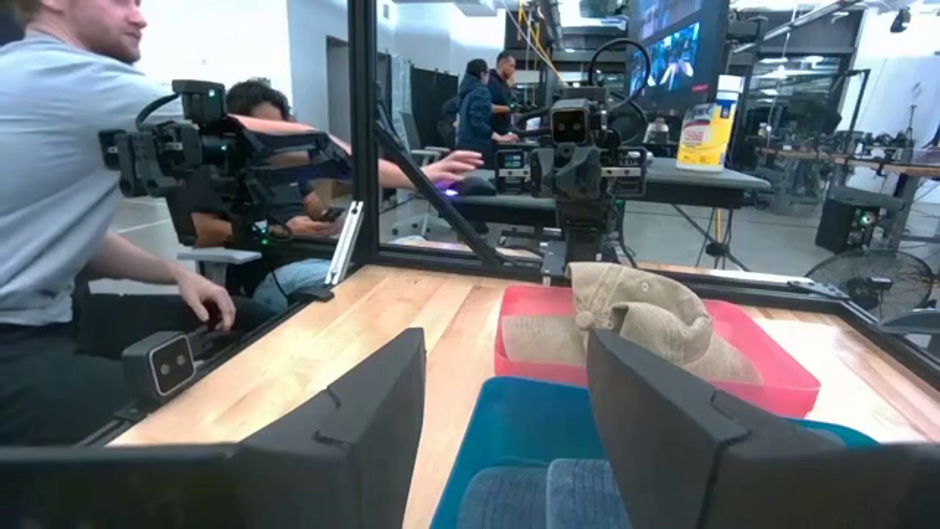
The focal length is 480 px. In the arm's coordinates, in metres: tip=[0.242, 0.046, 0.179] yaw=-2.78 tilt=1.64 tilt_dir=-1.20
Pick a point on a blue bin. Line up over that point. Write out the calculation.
Blue bin: pixel (530, 428)
Where the gripper would land: below the image
Gap right in the image ≈ 0.047 m
Gap up in the image ≈ 0.214 m
Image right, in the arm's axes = (cos(yaw), sin(yaw)) = (cos(-2.78), sin(-2.78)) = (-0.935, -0.354)
Image up, in the arm's axes = (-sin(yaw), cos(yaw)) = (0.354, -0.935)
Move = gap right × image right + gap up × image up = 0.047 × (-0.935, -0.354) + 0.214 × (0.354, -0.935) = (0.032, -0.217) m
Goal = tip + move = (0.242, 0.046) + (0.032, -0.217) = (0.274, -0.171) m
Distance to move = √(0.032² + (-0.217)²) = 0.219 m
Lined up already (within 0.02 m)? 0.219 ≥ 0.02, so no
